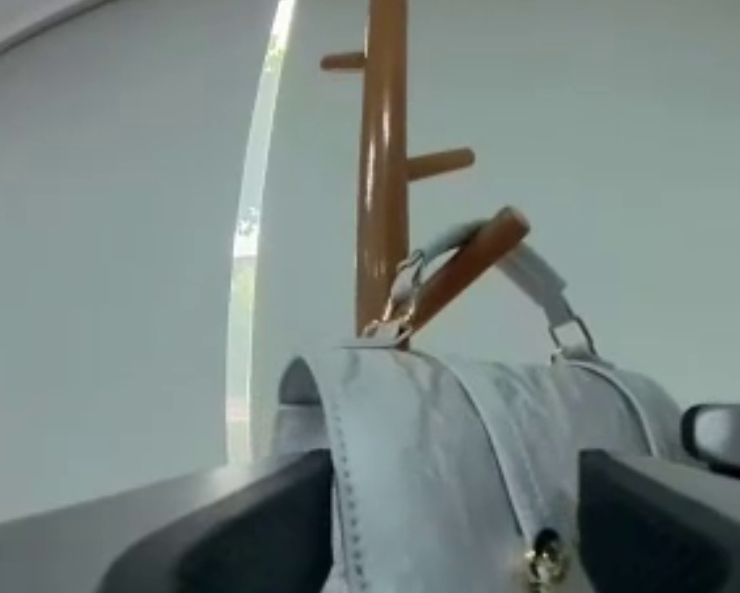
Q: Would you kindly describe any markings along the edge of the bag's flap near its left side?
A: There is a line of stitching running along the edge of the flap.
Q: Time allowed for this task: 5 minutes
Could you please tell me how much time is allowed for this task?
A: The time allowed for this task is 5 minutes.
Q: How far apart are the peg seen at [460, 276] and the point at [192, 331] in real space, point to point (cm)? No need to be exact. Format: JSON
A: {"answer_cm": 76}
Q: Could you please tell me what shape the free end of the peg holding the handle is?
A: The free end of that peg is round.
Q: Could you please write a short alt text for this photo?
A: A pale grey handbag hangs by its handle from a brown stand, with dark gripper fingers in the foreground.
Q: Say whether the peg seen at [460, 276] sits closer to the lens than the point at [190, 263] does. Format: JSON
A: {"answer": true}
